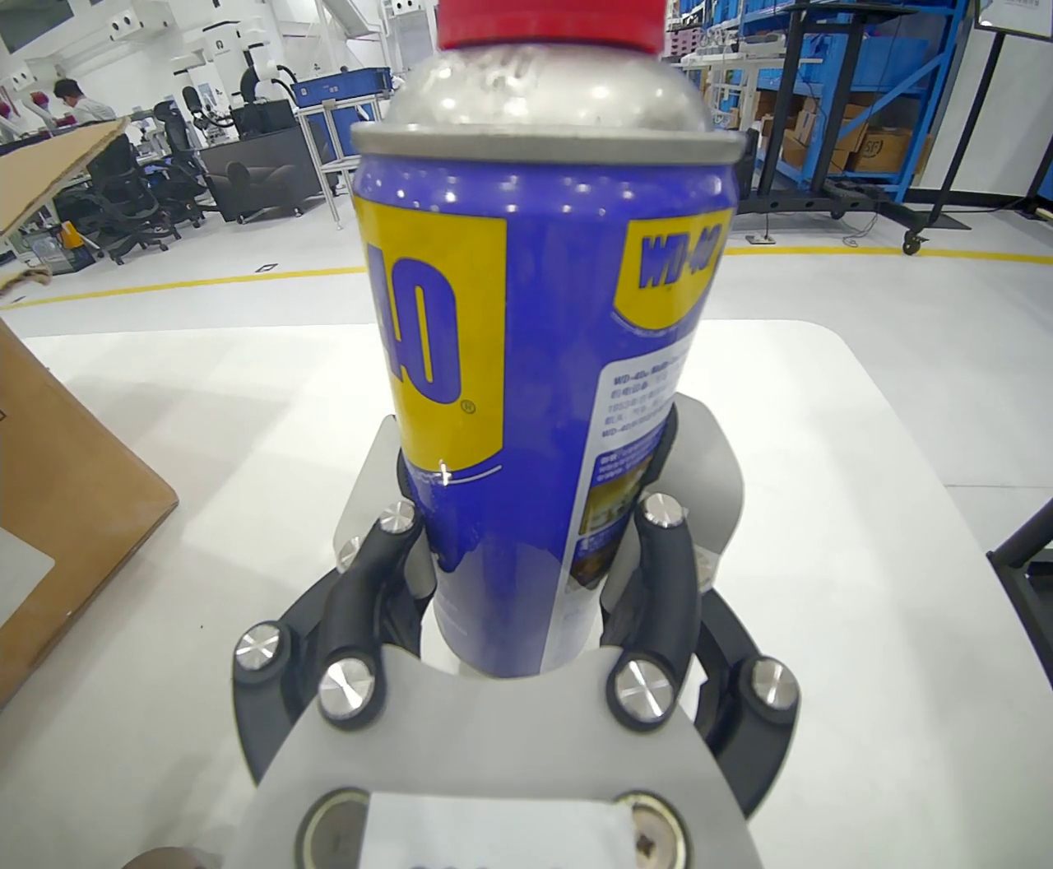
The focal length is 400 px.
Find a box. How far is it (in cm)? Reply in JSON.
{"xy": [883, 152], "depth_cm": 205.6}
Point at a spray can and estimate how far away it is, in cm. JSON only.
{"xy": [546, 182], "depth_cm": 4.9}
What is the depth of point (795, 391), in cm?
25.5
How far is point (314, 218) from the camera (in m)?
3.512
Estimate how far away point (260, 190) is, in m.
3.584
